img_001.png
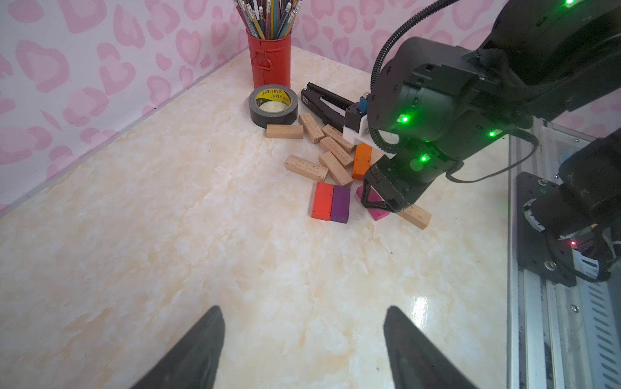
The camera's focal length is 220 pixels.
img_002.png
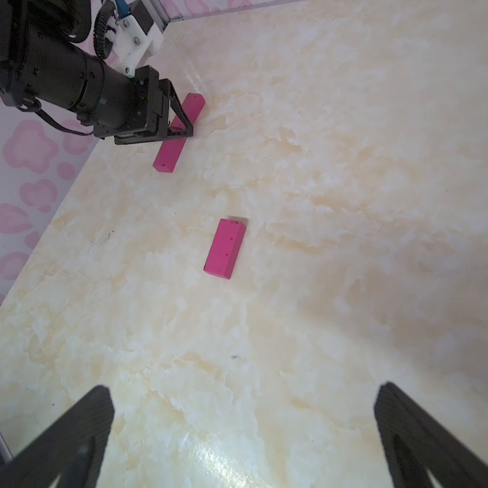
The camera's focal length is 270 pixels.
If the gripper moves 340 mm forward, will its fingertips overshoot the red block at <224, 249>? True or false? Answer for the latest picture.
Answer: True.
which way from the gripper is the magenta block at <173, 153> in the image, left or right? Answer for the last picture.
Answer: left
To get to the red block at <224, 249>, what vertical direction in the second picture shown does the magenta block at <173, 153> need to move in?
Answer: down
